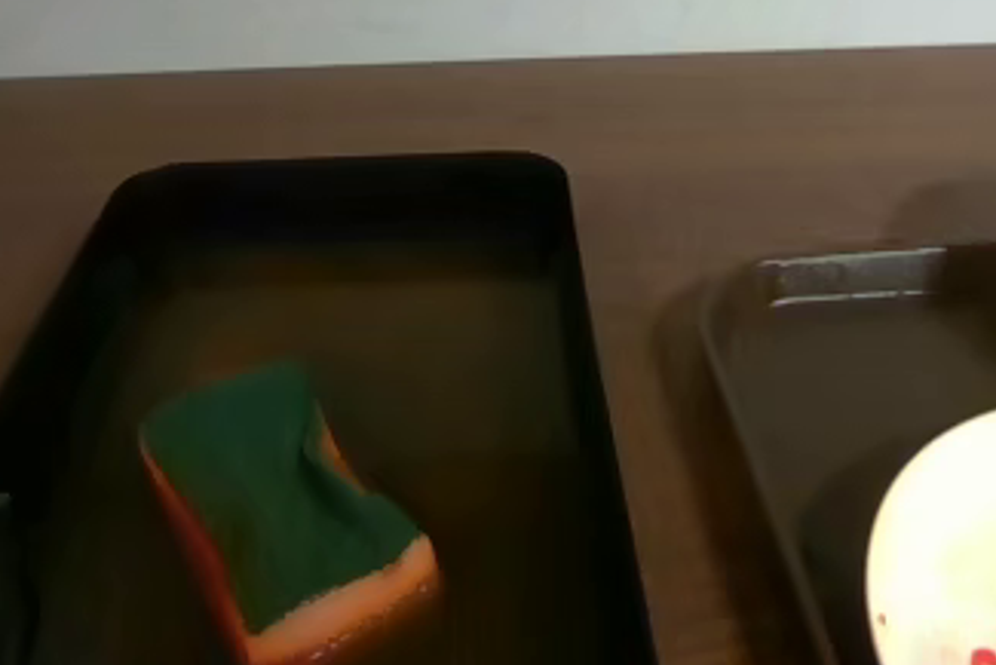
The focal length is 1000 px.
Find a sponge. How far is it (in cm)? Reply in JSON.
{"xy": [307, 556], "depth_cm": 27.0}
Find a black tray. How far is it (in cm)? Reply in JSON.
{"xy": [384, 268], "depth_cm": 42.5}
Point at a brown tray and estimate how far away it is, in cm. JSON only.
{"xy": [874, 344], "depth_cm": 38.3}
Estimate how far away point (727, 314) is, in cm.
39.9
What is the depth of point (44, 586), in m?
0.288
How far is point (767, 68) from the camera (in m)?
0.613
